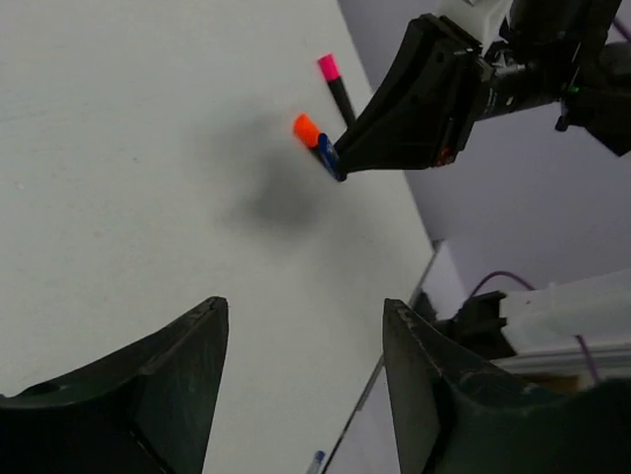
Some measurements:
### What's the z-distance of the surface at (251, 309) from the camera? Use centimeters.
41.7 cm

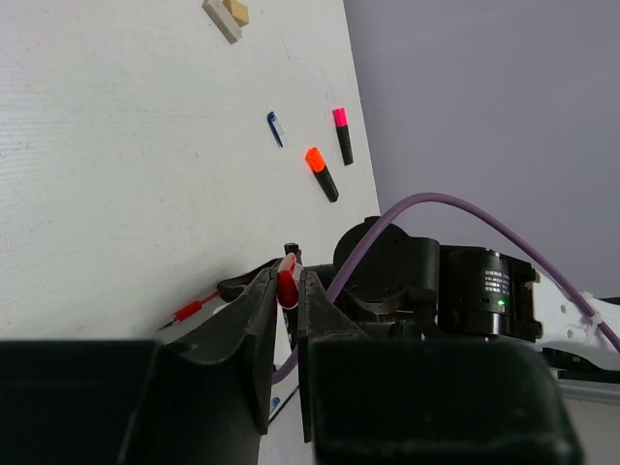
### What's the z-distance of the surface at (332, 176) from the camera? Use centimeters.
68.5 cm

